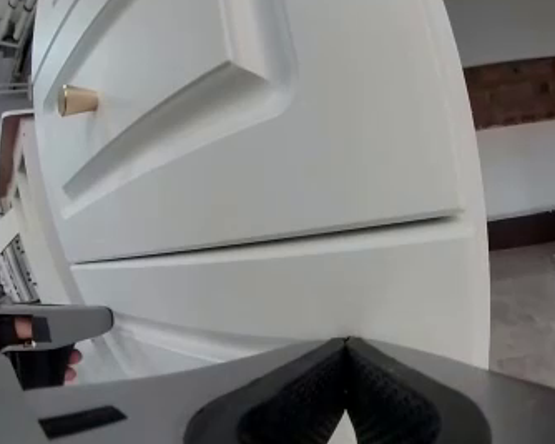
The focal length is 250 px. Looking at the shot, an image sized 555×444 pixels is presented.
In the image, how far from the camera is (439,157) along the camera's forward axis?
65 mm

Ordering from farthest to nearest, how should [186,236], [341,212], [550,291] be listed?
[550,291]
[186,236]
[341,212]

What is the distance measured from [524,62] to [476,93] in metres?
0.168

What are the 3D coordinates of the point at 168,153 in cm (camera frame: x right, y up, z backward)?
(-5.6, 3.3, -12.6)

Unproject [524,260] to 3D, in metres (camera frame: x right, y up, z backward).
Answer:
(0.593, -0.104, -0.423)

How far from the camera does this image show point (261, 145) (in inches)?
4.16

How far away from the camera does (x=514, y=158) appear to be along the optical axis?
1.465 feet

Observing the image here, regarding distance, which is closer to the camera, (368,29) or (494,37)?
(368,29)

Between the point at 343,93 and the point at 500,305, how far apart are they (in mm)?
518

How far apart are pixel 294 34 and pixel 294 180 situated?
0.212 ft

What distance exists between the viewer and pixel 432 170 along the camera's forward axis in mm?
73

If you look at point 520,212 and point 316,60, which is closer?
point 316,60

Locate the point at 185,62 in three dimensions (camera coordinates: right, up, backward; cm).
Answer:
(-4.9, 7.7, -11.4)

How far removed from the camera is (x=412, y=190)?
84 mm

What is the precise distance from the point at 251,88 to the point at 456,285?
0.402 ft

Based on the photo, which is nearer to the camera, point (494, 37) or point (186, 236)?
point (186, 236)

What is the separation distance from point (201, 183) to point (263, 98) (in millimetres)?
50

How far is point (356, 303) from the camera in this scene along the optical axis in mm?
99

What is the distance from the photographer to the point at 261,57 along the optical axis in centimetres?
9.9

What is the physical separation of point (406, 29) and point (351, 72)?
0.031 m

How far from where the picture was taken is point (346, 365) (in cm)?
9.5

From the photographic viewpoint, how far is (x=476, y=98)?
477mm

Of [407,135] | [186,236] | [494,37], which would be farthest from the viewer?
[494,37]
